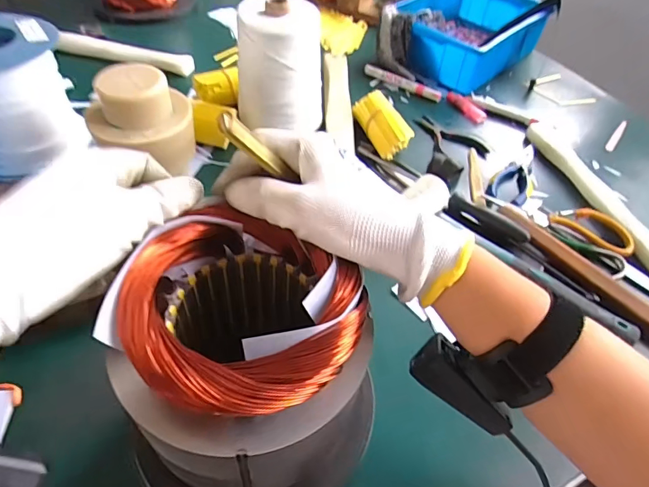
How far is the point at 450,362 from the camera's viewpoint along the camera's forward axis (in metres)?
0.279

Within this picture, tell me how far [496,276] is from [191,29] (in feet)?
3.003

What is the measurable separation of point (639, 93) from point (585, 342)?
99.1cm

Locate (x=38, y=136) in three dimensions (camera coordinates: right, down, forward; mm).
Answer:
(-357, -134, 566)

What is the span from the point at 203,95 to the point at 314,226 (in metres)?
0.490

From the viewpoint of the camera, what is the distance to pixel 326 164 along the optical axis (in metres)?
0.252

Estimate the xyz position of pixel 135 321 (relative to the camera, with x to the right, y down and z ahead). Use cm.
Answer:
(-9.2, 3.8, 22.2)

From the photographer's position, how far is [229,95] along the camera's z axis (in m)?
0.654

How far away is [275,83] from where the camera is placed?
55.5 centimetres

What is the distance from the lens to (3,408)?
0.372 meters

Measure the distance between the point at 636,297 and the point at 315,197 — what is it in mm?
420

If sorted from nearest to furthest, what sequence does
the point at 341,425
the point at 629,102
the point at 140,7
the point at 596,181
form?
1. the point at 341,425
2. the point at 596,181
3. the point at 140,7
4. the point at 629,102

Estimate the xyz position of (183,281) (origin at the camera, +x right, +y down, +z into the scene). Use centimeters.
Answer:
(-9.0, 2.4, 28.6)

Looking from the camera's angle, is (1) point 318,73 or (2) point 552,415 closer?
(2) point 552,415

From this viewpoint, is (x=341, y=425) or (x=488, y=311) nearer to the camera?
(x=488, y=311)

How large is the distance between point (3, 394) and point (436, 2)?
0.930 meters

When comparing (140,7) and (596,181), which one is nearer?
(596,181)

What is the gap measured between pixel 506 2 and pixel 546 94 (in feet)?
0.779

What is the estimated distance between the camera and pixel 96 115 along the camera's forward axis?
1.643ft

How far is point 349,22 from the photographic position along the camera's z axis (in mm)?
896

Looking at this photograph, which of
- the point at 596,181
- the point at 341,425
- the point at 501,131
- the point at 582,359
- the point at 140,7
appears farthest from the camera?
the point at 140,7

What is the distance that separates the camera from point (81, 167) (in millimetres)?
243

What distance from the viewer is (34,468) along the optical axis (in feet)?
0.633
